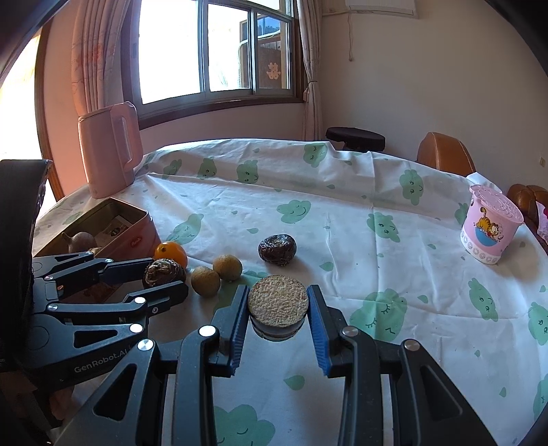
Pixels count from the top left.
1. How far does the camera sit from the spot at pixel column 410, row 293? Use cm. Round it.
17 cm
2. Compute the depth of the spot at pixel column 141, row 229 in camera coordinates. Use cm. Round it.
20 cm
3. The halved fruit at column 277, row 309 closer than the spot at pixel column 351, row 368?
No
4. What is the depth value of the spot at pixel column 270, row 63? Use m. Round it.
1.55 m
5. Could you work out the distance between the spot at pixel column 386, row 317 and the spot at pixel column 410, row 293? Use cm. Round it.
4 cm
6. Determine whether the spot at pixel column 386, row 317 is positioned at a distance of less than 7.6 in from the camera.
Yes
